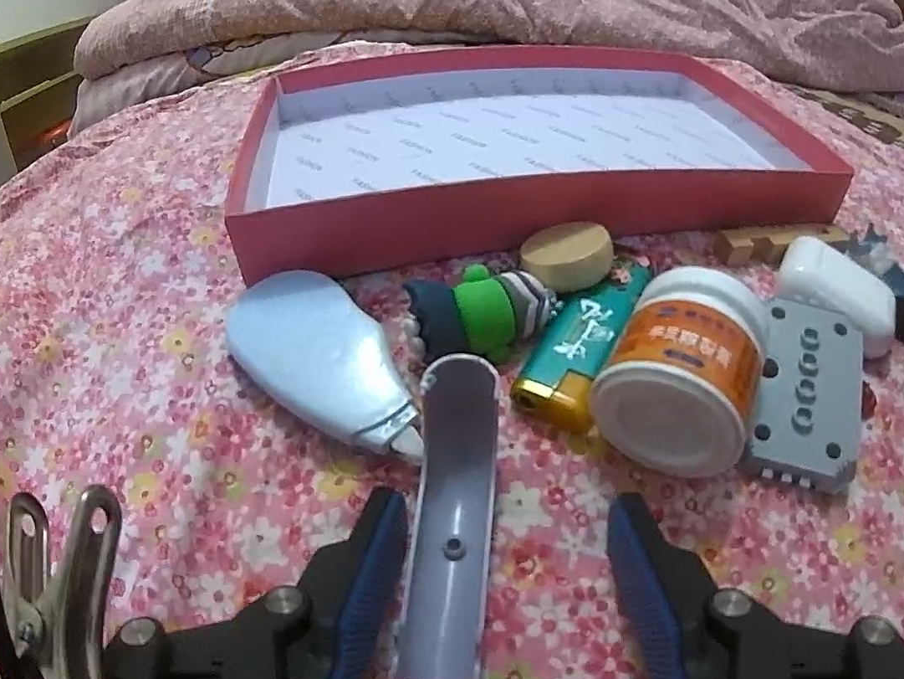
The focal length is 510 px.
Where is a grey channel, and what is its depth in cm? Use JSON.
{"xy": [453, 511], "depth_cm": 11.7}
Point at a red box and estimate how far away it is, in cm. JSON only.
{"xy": [524, 209], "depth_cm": 16.9}
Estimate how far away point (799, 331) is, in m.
0.15
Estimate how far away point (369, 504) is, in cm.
10.5
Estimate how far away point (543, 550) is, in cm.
11.7
